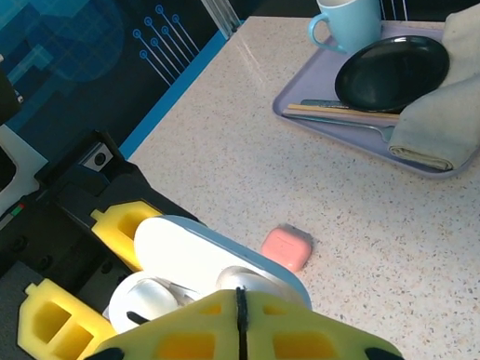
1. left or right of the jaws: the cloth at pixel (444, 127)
right
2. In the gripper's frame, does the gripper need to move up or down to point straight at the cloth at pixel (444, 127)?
down
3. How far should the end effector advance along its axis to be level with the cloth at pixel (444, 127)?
roughly 0.318 meters
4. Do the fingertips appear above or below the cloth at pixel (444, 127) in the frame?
below
